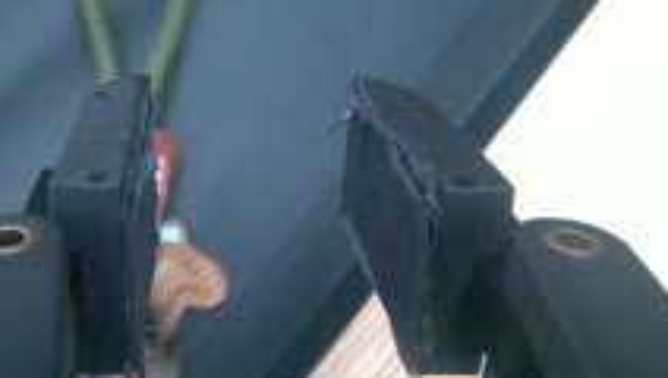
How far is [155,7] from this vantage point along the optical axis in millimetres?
179

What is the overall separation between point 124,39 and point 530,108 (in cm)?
11.2

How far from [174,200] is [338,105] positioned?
0.166 feet

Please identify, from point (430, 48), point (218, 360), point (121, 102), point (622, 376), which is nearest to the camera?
point (622, 376)

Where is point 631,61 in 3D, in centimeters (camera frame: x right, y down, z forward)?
(8.1, -3.6, 20.5)

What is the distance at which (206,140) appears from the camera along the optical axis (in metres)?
0.18

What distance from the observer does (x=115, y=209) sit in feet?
0.25

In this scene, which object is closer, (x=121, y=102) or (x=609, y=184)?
(x=121, y=102)

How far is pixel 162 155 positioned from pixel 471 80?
0.09 metres

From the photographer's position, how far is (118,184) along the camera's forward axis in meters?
0.08

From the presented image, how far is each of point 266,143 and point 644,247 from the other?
10.3 centimetres

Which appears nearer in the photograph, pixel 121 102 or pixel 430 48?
pixel 121 102

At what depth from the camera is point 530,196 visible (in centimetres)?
19.4

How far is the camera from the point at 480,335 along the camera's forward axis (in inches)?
3.52

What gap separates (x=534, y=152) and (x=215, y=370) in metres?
0.10

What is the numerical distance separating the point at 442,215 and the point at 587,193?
0.415 feet

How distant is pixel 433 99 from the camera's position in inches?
7.60

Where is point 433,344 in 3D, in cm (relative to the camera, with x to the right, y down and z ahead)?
(1.2, 1.9, 8.9)

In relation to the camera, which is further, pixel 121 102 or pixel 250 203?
pixel 250 203

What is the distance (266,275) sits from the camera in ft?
0.58

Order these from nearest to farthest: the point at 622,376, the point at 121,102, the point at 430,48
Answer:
the point at 622,376, the point at 121,102, the point at 430,48

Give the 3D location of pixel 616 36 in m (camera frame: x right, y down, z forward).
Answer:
(0.077, -0.043, 0.205)

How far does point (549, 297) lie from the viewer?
0.07 meters
